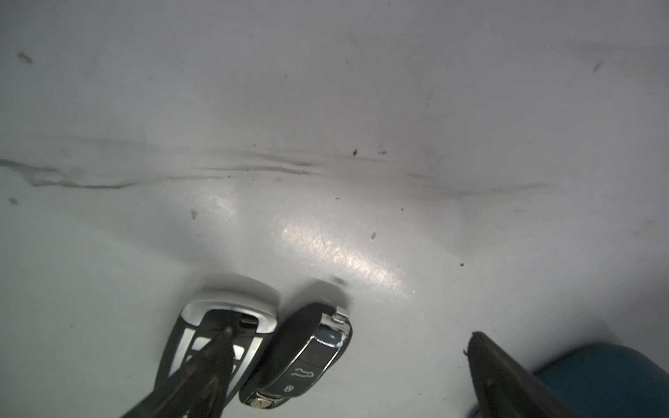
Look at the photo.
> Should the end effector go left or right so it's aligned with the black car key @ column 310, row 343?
Hmm, left.
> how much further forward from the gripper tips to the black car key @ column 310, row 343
Estimated 0.7 cm.
